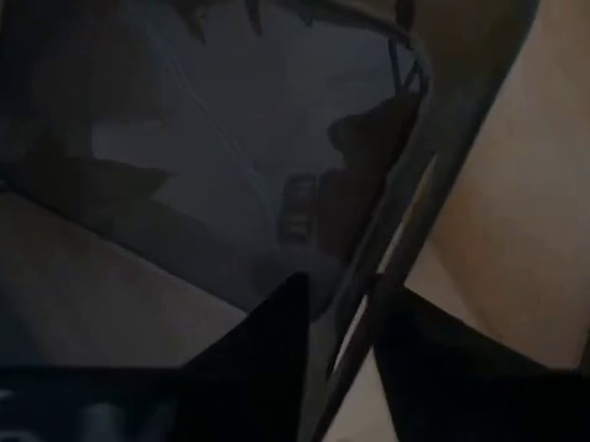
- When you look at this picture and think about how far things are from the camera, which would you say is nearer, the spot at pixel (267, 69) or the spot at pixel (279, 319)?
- the spot at pixel (279, 319)
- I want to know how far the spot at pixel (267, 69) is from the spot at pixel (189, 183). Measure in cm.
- 5.6 centimetres
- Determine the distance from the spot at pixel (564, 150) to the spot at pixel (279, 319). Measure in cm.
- 11.5 centimetres
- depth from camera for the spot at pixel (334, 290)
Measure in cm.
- 15.7 centimetres
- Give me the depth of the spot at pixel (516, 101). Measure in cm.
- 13.0 centimetres
